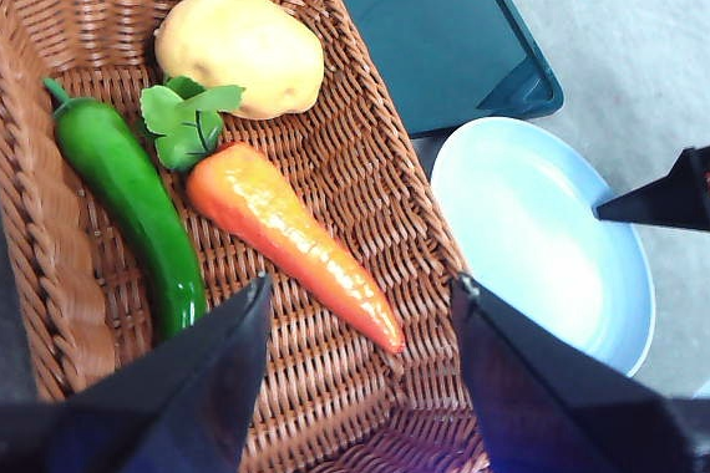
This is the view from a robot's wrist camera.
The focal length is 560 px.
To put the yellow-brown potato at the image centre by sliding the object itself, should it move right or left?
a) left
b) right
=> b)
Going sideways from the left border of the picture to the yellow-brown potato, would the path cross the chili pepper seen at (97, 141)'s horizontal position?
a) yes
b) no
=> a)
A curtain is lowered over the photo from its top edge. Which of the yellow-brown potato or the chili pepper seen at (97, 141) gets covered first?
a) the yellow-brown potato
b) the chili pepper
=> a)
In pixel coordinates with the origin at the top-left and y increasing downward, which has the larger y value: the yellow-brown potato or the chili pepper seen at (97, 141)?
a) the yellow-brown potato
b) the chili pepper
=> b)
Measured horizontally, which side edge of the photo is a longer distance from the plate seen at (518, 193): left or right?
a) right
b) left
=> b)
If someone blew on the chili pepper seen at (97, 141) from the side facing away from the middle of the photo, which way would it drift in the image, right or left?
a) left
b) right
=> b)
